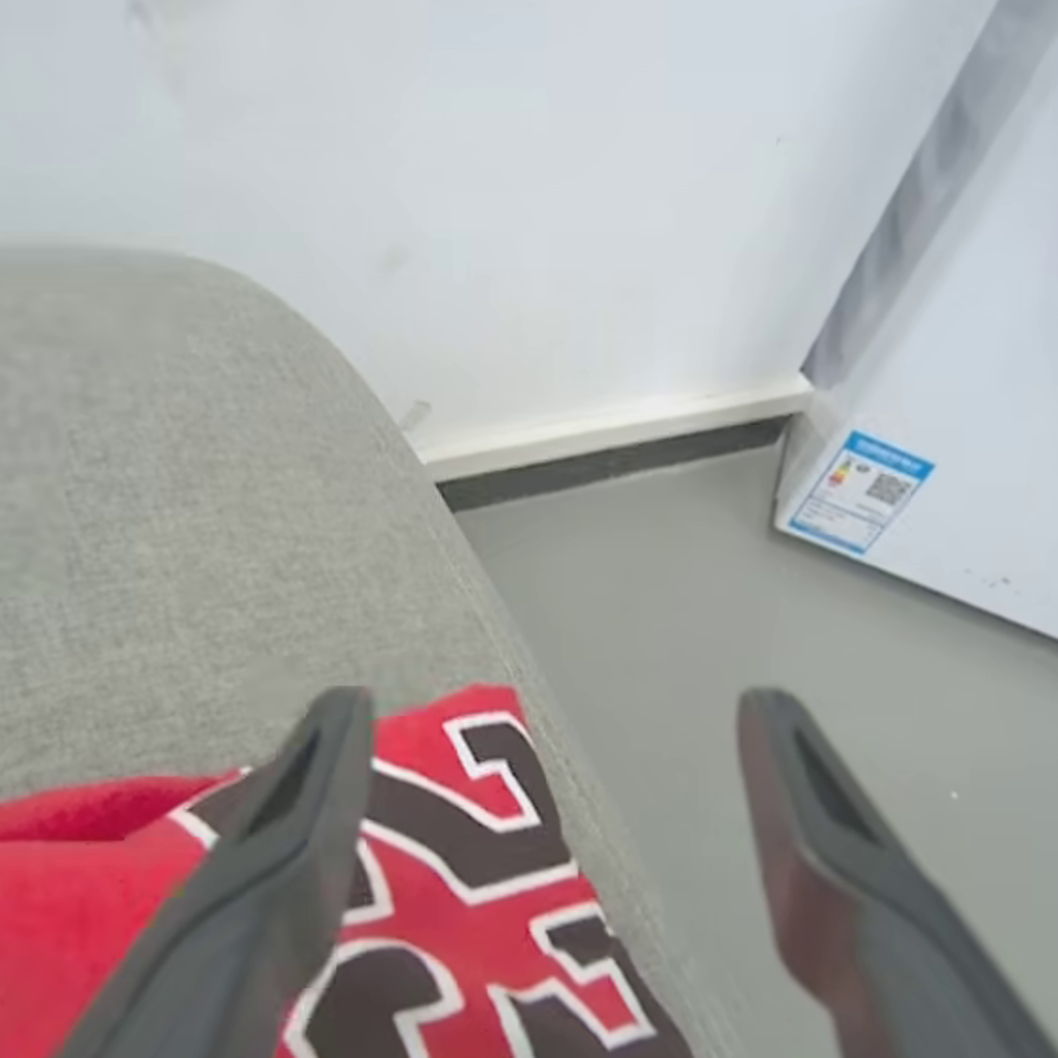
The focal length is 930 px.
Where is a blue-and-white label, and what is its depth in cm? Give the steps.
Pixel: (862, 494)
Edges: (826, 542), (895, 448)
Span in the image = √((895 − 826)² + (542 − 448)²) = 117 px
Actual span ≈ 10.0 cm
Depth = focal length × actual span ÷ span in the image = 930 × 10.0 ÷ 117 = 79.5 cm
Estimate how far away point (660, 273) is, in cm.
61.9
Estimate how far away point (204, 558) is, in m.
0.229
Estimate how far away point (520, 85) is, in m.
0.470
